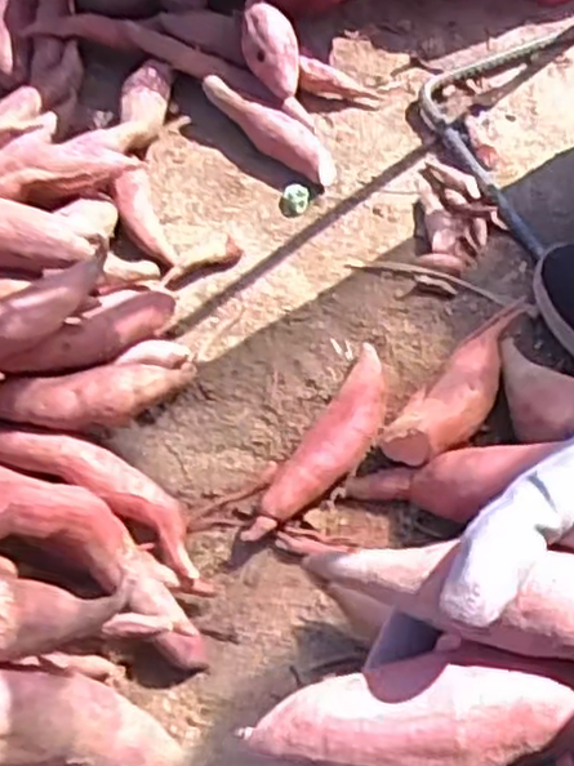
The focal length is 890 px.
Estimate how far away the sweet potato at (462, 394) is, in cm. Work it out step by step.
Edges: (527, 305), (388, 459)
Actual size ≈ 15.3 cm
Apparent size = √((527 − 388)² + (459 − 305)²) = 207 px
Distance = focal length × actual size ÷ apparent size = 890 × 15.3 ÷ 207 = 65.8 cm
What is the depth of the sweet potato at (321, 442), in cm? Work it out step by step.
Edges: (376, 350), (245, 542)
Actual size ≈ 16.5 cm
Apparent size = √((376 − 245)² + (542 − 350)²) = 232 px
Distance = focal length × actual size ÷ apparent size = 890 × 16.5 ÷ 232 = 63.3 cm
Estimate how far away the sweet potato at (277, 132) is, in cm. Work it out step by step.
Edges: (203, 89), (335, 172)
Actual size ≈ 14.0 cm
Apparent size = √((335 − 203)² + (172 − 89)²) = 156 px
Distance = focal length × actual size ÷ apparent size = 890 × 14.0 ÷ 156 = 79.9 cm
